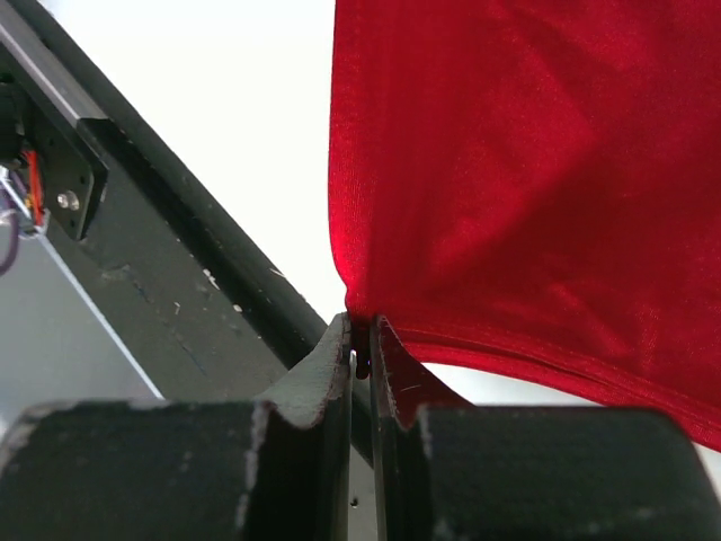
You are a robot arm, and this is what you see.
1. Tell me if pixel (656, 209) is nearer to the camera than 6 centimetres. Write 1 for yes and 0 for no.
0
